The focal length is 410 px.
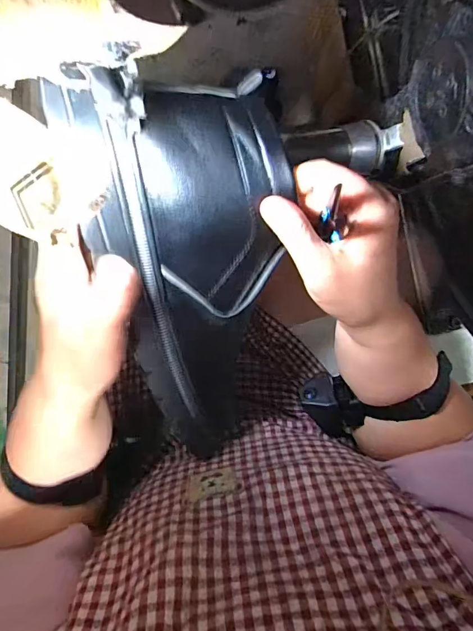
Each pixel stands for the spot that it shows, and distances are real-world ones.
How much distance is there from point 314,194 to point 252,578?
0.23 m

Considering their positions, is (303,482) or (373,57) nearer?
(303,482)

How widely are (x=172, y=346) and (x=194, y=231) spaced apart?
81 millimetres

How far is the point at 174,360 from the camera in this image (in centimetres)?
27.9

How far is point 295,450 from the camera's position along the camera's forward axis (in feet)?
1.14

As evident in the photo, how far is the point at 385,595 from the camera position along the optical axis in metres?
0.22

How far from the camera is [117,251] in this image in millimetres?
228

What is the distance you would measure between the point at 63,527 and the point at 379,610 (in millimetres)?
235

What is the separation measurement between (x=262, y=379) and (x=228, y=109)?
13.91 inches

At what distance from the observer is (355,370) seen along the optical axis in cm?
32.2

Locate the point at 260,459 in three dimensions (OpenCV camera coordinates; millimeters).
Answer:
(20, 120, 341)

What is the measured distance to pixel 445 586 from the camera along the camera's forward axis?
216 mm

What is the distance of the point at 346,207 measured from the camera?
23.9cm

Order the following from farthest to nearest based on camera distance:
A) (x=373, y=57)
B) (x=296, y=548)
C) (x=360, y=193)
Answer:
(x=373, y=57) > (x=296, y=548) > (x=360, y=193)

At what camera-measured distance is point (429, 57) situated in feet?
0.81

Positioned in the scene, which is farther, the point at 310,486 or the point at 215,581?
the point at 310,486

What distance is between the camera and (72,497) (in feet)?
1.08

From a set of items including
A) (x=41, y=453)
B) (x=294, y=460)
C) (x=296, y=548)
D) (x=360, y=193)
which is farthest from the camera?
(x=294, y=460)

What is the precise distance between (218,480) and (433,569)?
15.4 cm

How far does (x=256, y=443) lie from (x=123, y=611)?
0.17 metres

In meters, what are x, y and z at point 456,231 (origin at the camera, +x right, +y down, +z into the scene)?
(0.215, -0.081, 0.398)

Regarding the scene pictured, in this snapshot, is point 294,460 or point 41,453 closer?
point 41,453

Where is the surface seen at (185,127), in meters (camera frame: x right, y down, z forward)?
(-0.027, -0.098, 0.214)
